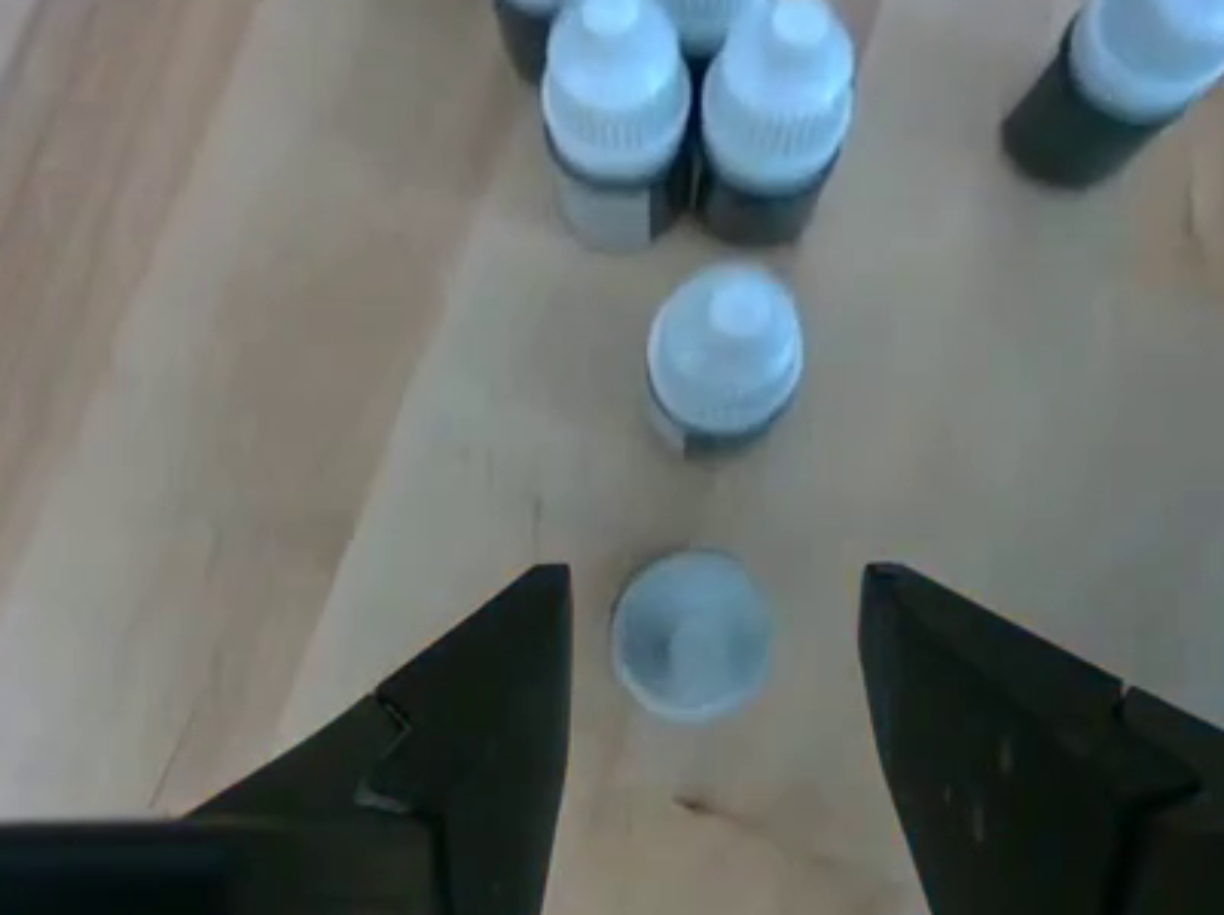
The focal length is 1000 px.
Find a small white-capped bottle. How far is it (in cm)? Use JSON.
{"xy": [724, 337], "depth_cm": 10.3}
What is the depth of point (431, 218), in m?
0.148
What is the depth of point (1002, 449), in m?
0.142
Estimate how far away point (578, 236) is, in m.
0.146
